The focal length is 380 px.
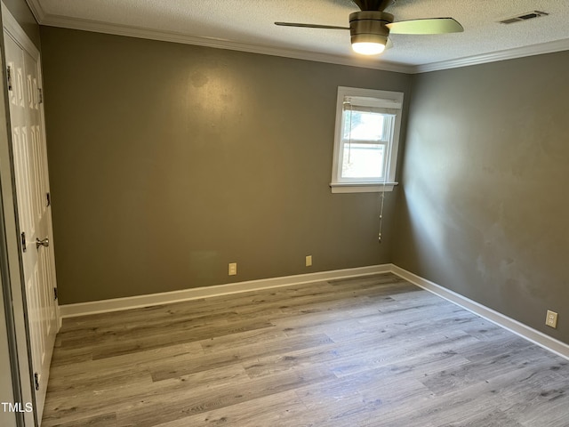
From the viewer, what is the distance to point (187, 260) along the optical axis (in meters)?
3.67

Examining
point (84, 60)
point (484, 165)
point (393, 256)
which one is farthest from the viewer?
point (393, 256)

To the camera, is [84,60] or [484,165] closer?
[84,60]

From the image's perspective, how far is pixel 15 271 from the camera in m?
1.59

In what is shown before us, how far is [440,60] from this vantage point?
3.78 m

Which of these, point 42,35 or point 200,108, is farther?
point 200,108

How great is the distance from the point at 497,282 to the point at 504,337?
0.50 meters

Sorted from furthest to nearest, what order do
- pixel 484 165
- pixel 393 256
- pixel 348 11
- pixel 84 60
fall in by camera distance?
pixel 393 256 → pixel 484 165 → pixel 84 60 → pixel 348 11

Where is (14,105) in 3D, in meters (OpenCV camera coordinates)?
(-1.31, -0.52, 1.84)

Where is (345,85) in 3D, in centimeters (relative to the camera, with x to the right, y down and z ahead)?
(64, -135, 401)

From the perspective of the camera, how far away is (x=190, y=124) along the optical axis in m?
3.42

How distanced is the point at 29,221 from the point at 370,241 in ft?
11.5

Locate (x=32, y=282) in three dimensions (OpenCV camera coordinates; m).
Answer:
(-1.37, 0.37, 2.06)

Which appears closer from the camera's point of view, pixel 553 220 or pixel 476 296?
pixel 553 220

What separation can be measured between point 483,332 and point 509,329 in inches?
10.5

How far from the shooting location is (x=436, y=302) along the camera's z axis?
396 cm

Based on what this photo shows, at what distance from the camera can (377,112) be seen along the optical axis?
4258 mm

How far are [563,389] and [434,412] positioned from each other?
103 centimetres

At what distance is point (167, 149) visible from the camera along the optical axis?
3379 mm

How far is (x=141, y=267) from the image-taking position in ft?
11.5

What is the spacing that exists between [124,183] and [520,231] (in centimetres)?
346

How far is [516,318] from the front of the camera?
11.1ft

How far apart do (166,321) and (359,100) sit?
9.74 ft
